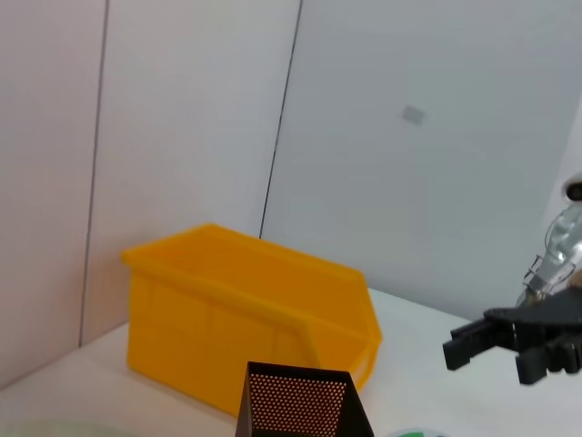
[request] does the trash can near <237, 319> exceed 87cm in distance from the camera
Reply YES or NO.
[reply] NO
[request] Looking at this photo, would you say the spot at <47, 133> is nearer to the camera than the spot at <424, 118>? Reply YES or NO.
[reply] YES
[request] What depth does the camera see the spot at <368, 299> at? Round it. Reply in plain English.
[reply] It's about 55cm away.
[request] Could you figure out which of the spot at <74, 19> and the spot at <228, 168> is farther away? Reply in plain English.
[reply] The spot at <228, 168> is deeper.
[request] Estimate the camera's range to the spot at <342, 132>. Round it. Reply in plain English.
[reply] 83cm, roughly.
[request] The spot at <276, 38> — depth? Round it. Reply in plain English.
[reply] Looks like 77cm.
